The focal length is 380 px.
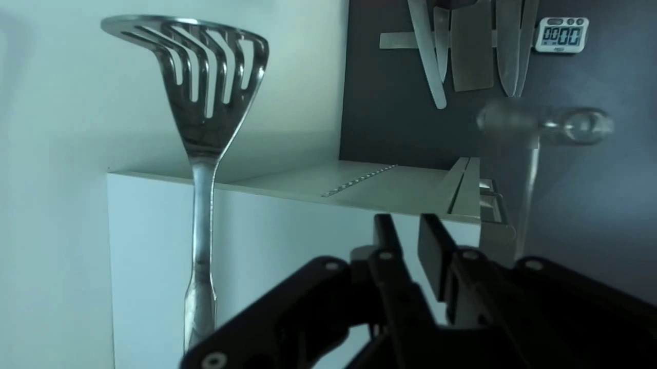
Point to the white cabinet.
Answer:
[164, 246]

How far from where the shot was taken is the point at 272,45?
1.899 feet

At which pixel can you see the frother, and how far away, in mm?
(528, 190), 786 mm

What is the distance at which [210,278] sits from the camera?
0.234 metres

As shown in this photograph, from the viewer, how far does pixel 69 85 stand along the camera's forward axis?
0.305 meters

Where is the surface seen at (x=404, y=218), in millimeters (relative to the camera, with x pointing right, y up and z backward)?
(49, -22, -251)

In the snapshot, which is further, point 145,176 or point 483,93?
point 483,93

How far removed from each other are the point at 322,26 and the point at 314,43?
0.170 ft

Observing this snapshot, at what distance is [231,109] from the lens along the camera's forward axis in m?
0.227

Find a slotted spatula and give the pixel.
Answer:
(203,113)

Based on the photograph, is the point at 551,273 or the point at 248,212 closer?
the point at 551,273

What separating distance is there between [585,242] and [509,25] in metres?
0.466

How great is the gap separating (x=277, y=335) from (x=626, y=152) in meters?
0.866

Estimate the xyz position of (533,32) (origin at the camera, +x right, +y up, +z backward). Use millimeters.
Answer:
(394, 300, -737)

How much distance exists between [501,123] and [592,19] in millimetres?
242

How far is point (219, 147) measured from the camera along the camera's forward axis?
0.743 ft

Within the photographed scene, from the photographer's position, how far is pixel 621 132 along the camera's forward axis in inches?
28.57

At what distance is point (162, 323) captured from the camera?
1.112 feet

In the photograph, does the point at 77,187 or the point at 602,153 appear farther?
the point at 602,153

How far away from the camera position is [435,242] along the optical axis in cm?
15.1
